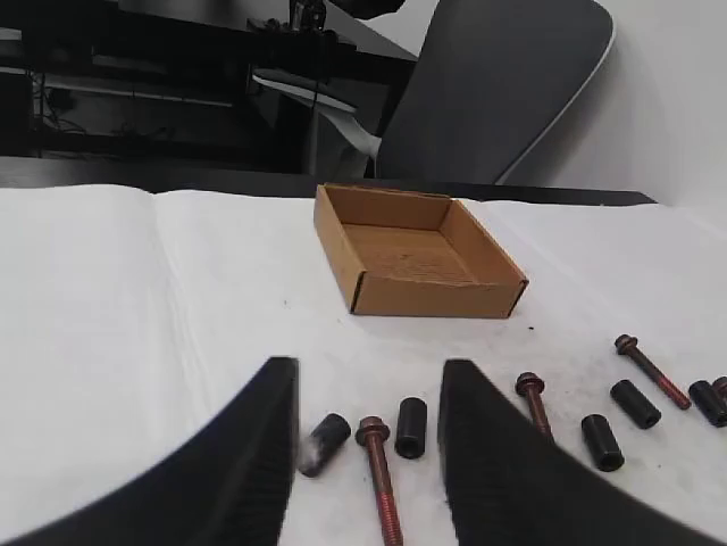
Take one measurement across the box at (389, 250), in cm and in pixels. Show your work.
True size ≈ 16.6 cm
Endpoints: (325, 249), (505, 253)
Size in pixels = √((505 − 325)² + (253 − 249)²) = 180 px
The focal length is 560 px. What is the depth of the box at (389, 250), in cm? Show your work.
Depth = focal length × true size ÷ size in pixels = 560 × 16.6 ÷ 180 = 51.6 cm
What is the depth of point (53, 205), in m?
0.466
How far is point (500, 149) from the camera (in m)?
1.034
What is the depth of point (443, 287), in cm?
43.7
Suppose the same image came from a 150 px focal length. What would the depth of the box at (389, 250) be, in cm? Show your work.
Depth = focal length × true size ÷ size in pixels = 150 × 16.6 ÷ 180 = 13.8 cm
